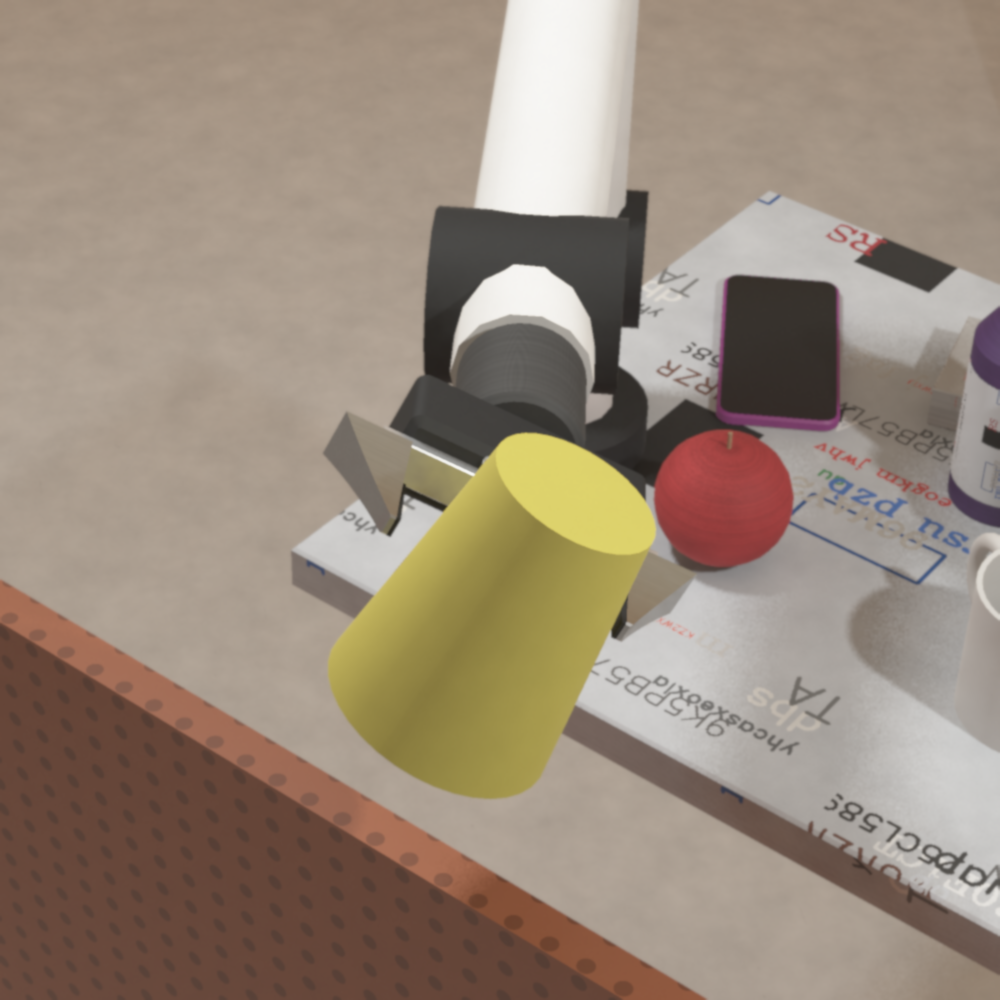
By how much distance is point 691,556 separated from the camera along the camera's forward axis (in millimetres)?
1399

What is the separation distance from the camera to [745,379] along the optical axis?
154.6 cm

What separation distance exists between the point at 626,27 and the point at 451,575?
1.389ft

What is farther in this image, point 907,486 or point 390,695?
point 907,486

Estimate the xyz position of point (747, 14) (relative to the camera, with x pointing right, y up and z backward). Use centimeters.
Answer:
(37.4, 73.3, -376.9)

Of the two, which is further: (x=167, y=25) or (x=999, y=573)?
(x=167, y=25)

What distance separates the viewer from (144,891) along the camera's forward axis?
1.132 meters

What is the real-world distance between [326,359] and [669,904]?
0.950m

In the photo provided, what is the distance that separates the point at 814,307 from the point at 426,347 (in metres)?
0.582

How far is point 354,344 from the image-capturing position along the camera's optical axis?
3.079 meters

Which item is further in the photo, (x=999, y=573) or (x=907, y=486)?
(x=907, y=486)

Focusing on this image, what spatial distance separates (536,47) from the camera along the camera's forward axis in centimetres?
116.1

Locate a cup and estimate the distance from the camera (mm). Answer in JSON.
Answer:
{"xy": [495, 619], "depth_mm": 865}

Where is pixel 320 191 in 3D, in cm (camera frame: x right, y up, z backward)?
(-24.1, 41.4, -335.1)

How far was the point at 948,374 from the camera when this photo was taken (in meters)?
1.522

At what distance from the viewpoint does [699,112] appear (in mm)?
3539

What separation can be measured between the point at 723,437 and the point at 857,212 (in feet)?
6.600

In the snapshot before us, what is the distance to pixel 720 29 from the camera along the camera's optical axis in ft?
12.239
